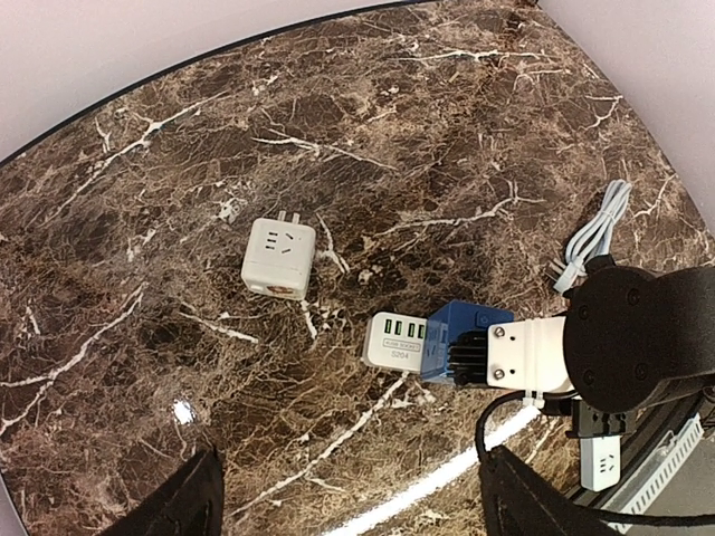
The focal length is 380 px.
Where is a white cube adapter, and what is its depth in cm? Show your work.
Pixel: (282, 246)
Opposite edges: (246, 248), (312, 260)
Span in pixels = √((312 - 246)² + (260 - 248)²) = 67 px
True span ≈ 5.8 cm
Depth = focal length · true span / span in pixels = 380 · 5.8 / 67 = 32.9 cm
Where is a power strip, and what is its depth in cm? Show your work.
Pixel: (393, 346)
Opposite edges: (390, 369), (398, 315)
Span in pixels = √((398 - 390)² + (369 - 315)²) = 55 px
True span ≈ 5.0 cm
Depth = focal length · true span / span in pixels = 380 · 5.0 / 55 = 34.5 cm
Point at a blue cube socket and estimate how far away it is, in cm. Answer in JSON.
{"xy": [458, 317], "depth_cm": 28.7}
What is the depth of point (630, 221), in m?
0.450
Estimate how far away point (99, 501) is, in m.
0.287
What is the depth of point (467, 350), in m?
0.218
